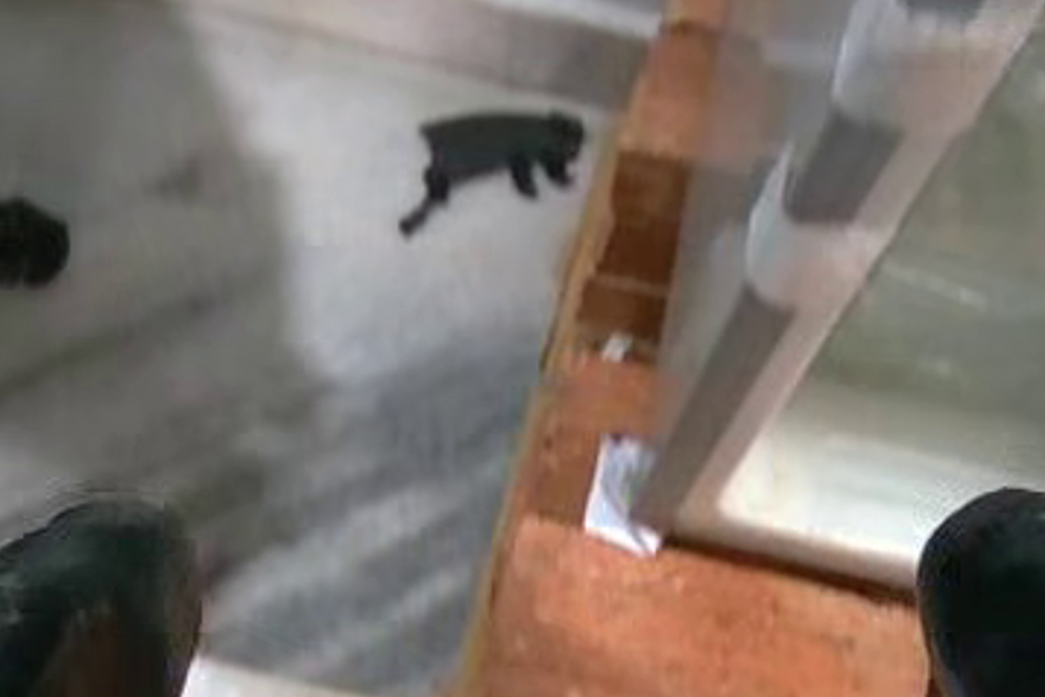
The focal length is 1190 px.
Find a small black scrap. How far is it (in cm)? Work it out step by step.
Location: (487, 142)
Edge pixels: (424, 178), (583, 128)
Size in pixels = sqrt((583 - 424)^2 + (178 - 128)^2) = 167 px
Physical size ≈ 12.4 cm
Depth = focal length * physical size / size in pixels = 1190 * 12.4 / 167 = 88.4 cm
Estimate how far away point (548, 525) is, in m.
0.554
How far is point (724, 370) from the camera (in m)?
0.386
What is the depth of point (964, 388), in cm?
52.0
